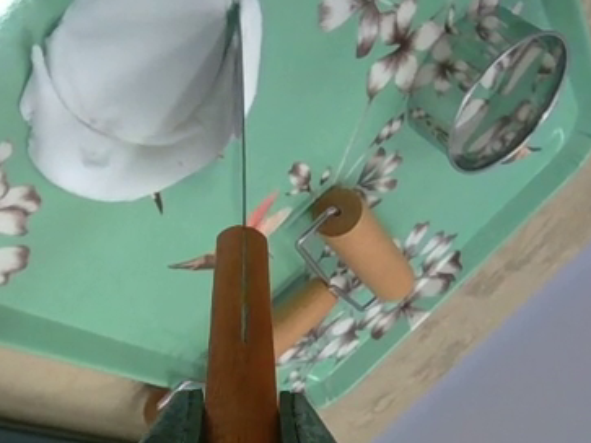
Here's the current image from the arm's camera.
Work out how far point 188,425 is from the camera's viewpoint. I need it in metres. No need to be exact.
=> ~0.11 m.
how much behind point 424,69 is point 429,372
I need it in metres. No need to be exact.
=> ~0.30 m.
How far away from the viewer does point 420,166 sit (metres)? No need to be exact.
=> ~0.43 m.
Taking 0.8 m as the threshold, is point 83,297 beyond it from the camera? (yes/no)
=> No.
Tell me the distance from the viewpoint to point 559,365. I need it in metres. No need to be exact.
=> ~0.68 m.
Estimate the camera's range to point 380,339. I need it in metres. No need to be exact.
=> ~0.55 m.
